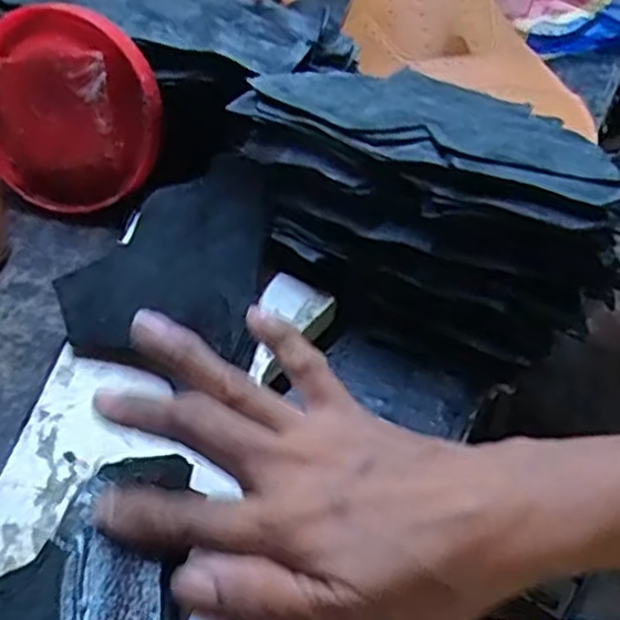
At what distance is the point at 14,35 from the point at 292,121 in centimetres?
18.8

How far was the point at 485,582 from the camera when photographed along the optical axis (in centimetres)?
25.0

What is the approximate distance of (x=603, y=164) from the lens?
14.60 inches

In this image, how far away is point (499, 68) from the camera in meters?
0.62

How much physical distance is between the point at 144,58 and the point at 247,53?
0.06 meters

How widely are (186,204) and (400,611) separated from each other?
0.27 meters

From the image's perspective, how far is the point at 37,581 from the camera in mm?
281

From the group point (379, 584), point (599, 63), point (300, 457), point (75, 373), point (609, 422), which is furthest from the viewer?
point (609, 422)

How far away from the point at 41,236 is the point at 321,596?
34.2 centimetres

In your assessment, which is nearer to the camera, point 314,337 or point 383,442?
point 383,442

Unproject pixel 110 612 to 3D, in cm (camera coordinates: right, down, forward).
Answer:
(-6.9, 10.5, 27.0)

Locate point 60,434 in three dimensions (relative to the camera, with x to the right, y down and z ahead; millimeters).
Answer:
(-112, 56, 355)

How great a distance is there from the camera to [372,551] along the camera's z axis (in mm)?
246

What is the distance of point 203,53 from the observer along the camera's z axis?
0.47 metres

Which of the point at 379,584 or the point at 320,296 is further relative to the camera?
the point at 320,296

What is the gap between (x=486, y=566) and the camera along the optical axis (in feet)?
0.82

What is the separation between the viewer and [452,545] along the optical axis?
0.811 feet

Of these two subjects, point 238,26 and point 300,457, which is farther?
point 238,26

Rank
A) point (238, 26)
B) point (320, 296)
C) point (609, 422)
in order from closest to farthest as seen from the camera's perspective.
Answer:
point (320, 296)
point (238, 26)
point (609, 422)

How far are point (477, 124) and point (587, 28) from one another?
393 mm

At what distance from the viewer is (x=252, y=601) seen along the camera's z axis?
24.1 cm

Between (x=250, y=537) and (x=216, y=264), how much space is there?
0.635 feet

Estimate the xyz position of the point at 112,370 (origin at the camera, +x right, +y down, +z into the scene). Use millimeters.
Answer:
(-97, 30, 384)
